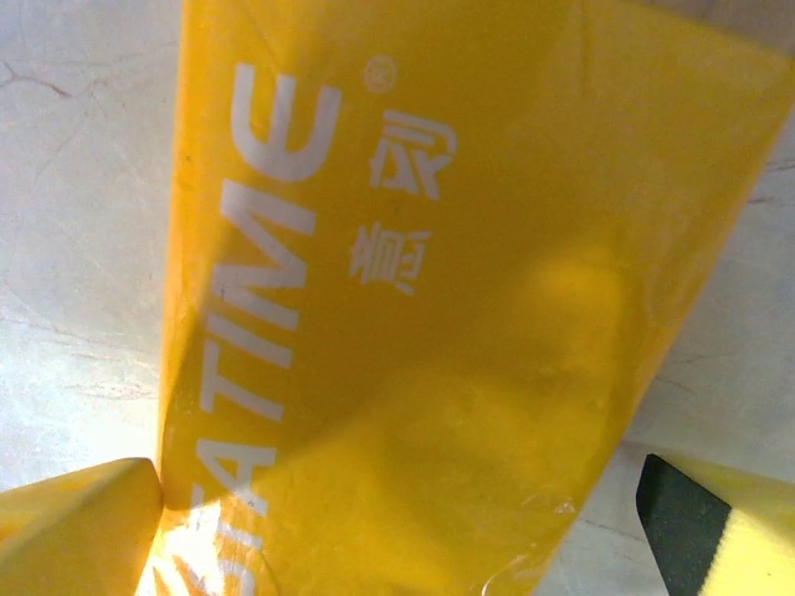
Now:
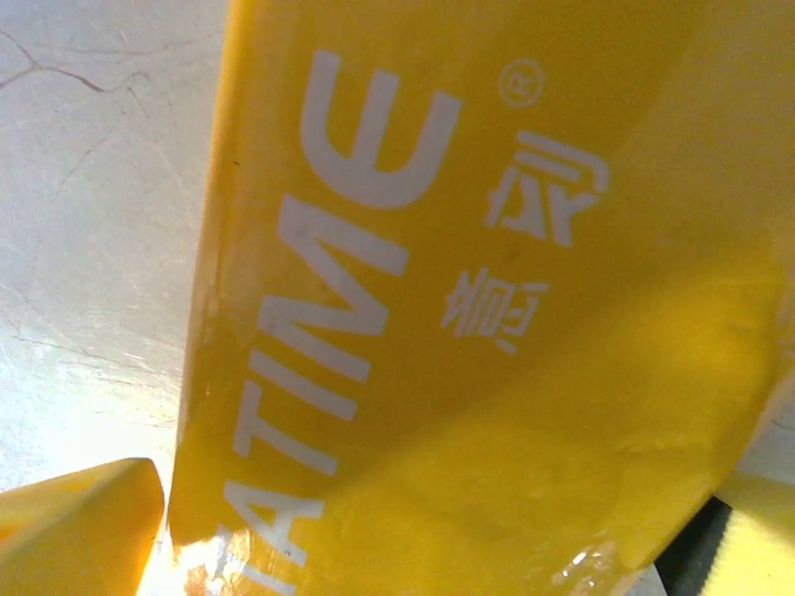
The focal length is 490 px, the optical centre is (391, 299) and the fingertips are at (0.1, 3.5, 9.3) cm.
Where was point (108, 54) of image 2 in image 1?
[74, 65]
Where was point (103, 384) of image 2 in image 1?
[73, 359]
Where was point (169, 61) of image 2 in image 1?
[123, 70]
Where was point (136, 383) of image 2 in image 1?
[103, 357]
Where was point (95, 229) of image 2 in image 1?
[65, 216]
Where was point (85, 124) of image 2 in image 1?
[55, 125]
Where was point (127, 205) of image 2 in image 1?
[91, 194]
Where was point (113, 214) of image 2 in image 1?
[80, 202]
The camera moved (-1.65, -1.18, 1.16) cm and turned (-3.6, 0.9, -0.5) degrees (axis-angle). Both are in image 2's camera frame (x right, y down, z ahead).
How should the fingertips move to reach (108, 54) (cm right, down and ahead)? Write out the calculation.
Same point in image 1: (74, 65)
Lens distortion: small
With the camera's turn undone = (74, 65) rotated by (3.6, -0.9, 0.5) degrees = (54, 20)
Disparity in x = 54 − 108 = -54 px
Pixels from centre = 54 − 391 = -337 px
Depth = (focal length × move right − pixels from centre × move ahead) / disparity = (490 × (-1.65) − (-337) × 1.16) / (-54) = (-808.5 − (-390.92)) / (-54) = -417.58 / (-54) = 7.7 cm
Right of the camera = (x − centre x) × depth / focal length = (108 − 391) × 7.7 / 490 = -4.4 cm
Down from the camera = (y − centre y) × depth / focal length = (54 − 299) × 7.7 / 490 = -3.9 cm
From the fingertips = (right, down, depth) − fingertips = (-4.4, -3.9, 7.7) − (0.1, 3.5, 9.3) = (-4.5, -7.4, -1.6) cm
Between the fingers? no
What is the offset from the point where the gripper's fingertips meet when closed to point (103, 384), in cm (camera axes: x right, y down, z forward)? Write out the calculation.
Same point in image 1: (73, 359)
Lens distortion: small
With the camera's turn undone = (73, 359) rotated by (3.6, -0.9, 0.5) degrees = (63, 326)
Disparity in y = 326 − 384 = -58 px
Pixels from centre = 326 − 299 = 27 px
Depth = (focal length × move down − pixels from centre × move ahead) / disparity = (490 × (-1.18) − 27 × 1.16) / (-58) = (-578.2 − 31.32) / (-58) = -609.52 / (-58) = 10.5 cm
Right of the camera = (x − centre x) × depth / focal length = (103 − 391) × 10.5 / 490 = -6.2 cm
Down from the camera = (y − centre y) × depth / focal length = (384 − 299) × 10.5 / 490 = 1.8 cm
From the fingertips = (right, down, depth) − fingertips = (-6.2, 1.8, 10.5) − (0.1, 3.5, 9.3) = (-6.3, -1.7, 1.2) cm
Between the fingers? no
